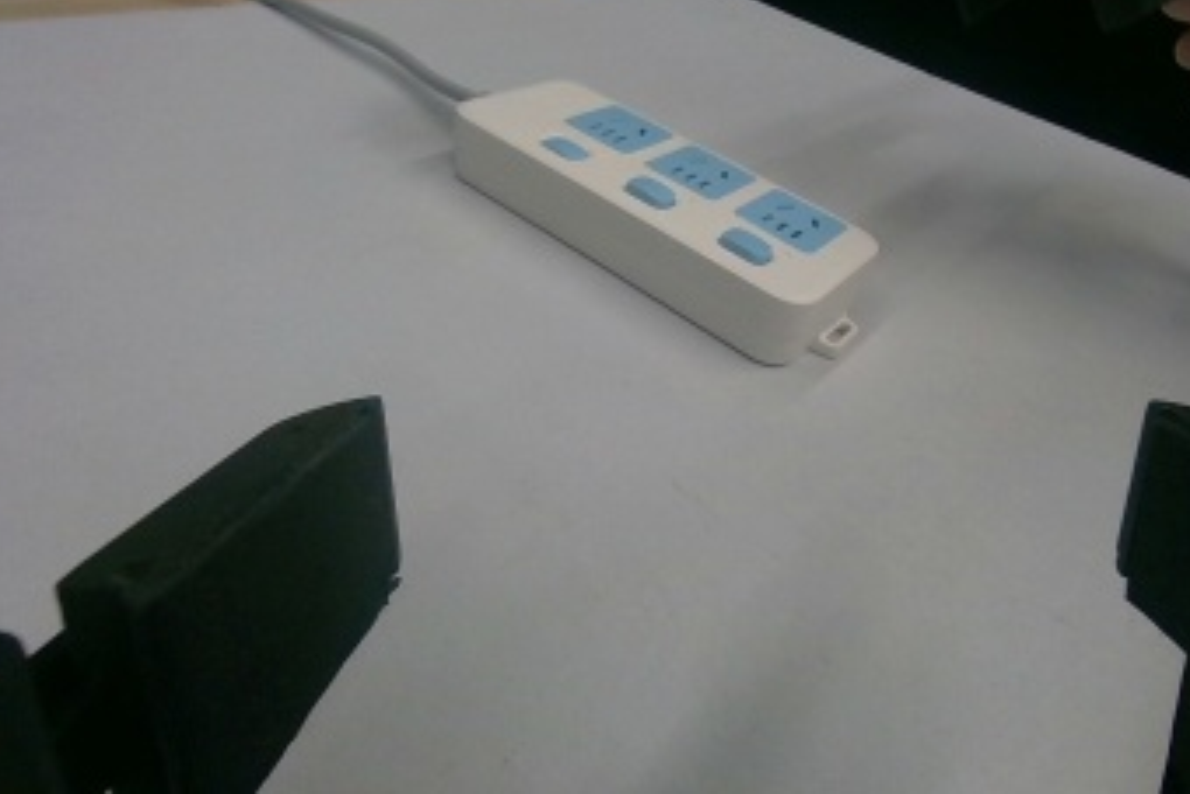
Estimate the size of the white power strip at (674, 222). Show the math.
Real size ≈ 17.0 cm
Edge pixels: (459, 108), (845, 314)
Apparent size = √((845 - 459)² + (314 - 108)²) = 438 px
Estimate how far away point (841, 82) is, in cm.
50.8
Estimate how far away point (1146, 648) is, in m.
0.207
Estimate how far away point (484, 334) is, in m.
0.246
